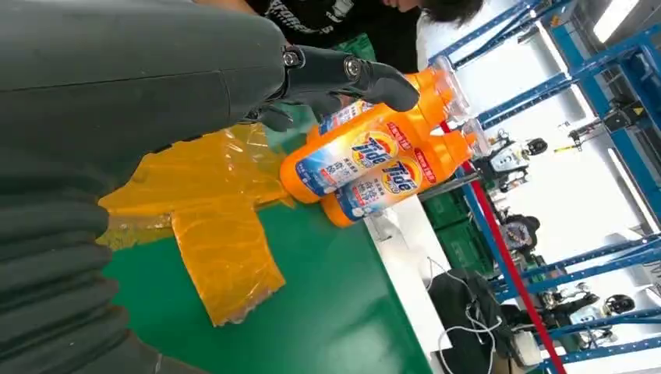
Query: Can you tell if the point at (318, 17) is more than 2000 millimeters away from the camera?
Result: nope
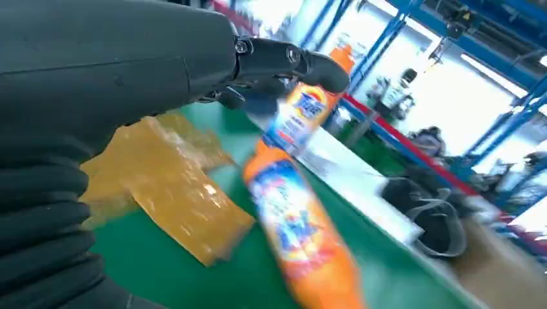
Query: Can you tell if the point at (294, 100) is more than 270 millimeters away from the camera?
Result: yep
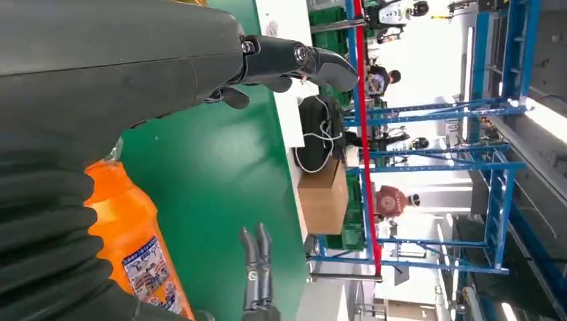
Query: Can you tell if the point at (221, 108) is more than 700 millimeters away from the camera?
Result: nope
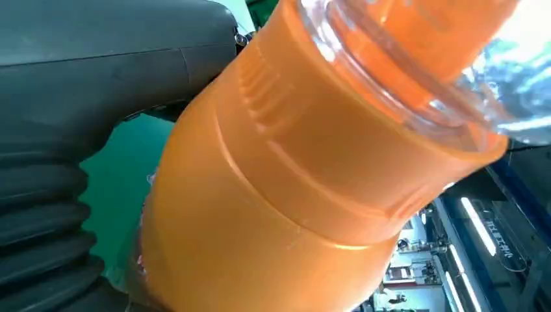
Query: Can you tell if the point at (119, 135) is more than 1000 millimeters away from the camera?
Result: nope
